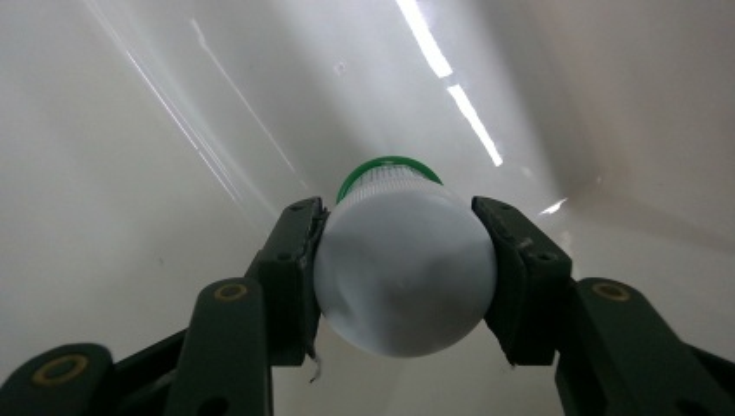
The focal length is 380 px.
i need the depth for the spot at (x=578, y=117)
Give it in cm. 15.9 centimeters.
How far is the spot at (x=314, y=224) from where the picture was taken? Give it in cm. 9.3 centimeters.
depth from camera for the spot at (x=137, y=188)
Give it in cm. 17.7 centimeters.
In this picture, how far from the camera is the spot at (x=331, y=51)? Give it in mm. 157 millimeters.
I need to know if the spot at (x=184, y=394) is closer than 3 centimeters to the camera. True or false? False.
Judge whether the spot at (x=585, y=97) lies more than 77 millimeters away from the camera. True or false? True.
